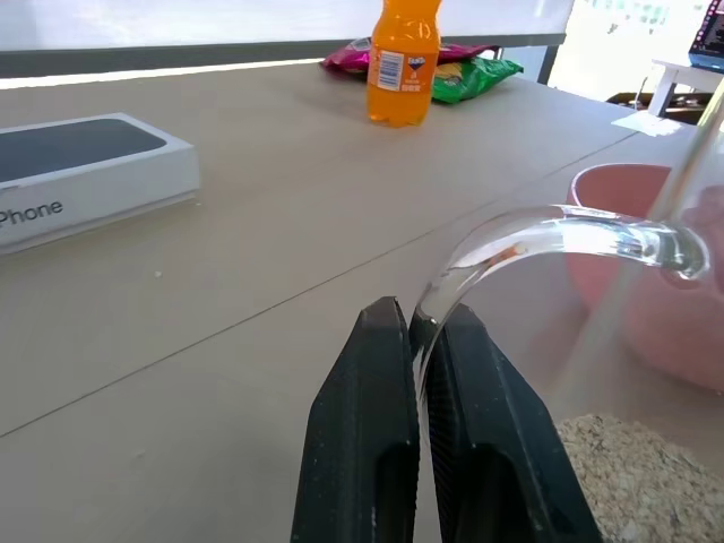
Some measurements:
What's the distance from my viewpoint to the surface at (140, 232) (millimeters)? 241
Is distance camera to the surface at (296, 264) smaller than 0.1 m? no
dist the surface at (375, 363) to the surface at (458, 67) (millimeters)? 565
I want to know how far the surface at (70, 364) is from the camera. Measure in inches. 6
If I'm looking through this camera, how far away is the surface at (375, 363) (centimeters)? 7
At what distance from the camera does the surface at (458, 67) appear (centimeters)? 55
